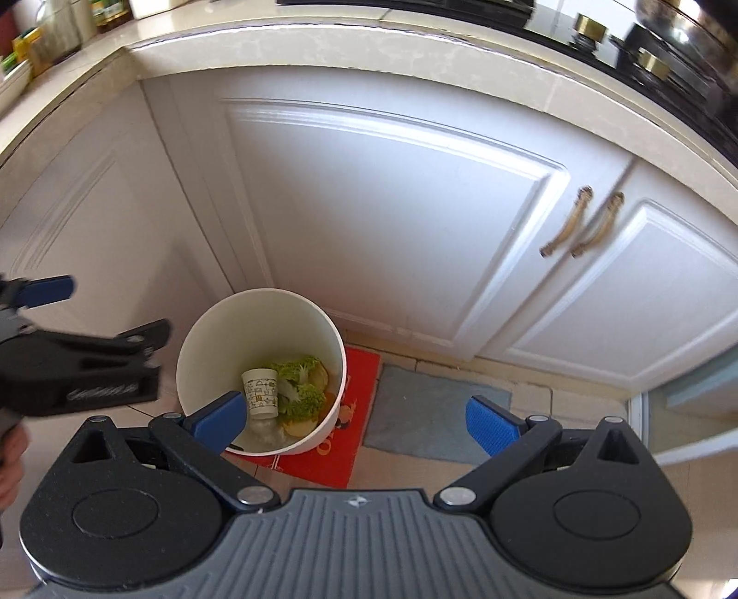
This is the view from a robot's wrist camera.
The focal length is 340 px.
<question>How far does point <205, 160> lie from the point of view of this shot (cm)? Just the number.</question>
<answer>46.3</answer>
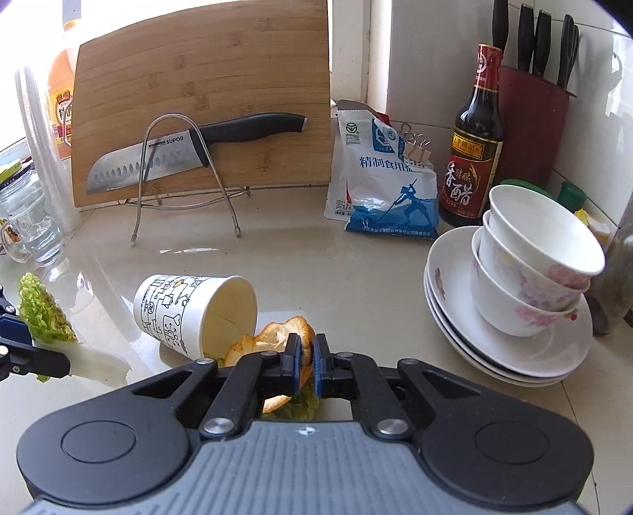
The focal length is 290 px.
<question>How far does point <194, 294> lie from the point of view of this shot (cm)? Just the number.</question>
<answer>18.4</answer>
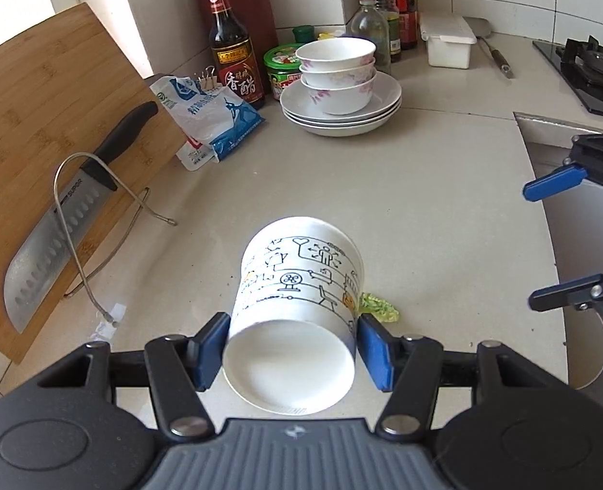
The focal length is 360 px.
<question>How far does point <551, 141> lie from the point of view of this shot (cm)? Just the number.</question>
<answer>50.3</answer>
